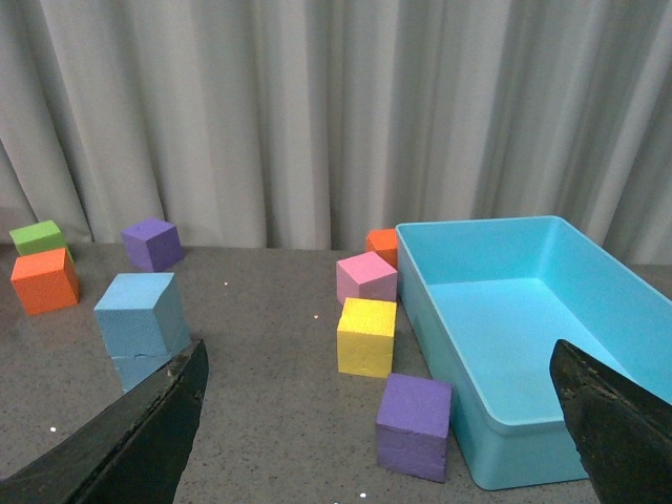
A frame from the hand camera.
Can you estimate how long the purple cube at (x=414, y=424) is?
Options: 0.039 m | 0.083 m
0.083 m
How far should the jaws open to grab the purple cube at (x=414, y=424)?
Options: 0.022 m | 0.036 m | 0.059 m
0.059 m
